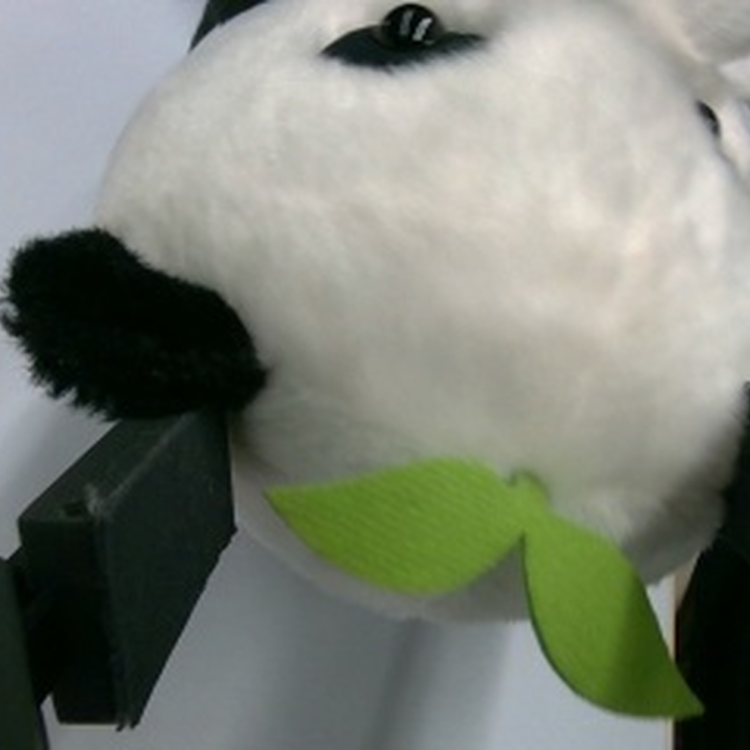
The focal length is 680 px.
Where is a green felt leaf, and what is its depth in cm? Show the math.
Pixel: (592, 610)
Edges: (544, 519), (638, 713)
Apparent span = √((638 − 544)² + (713 − 519)²) = 216 px
True span ≈ 2.6 cm
Depth = focal length × true span ÷ apparent span = 680 × 2.6 ÷ 216 = 8.2 cm
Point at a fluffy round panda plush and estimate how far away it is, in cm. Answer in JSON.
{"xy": [439, 254], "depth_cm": 9.8}
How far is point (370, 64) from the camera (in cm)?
11.1
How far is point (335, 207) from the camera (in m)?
0.103
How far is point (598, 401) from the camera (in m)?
0.085
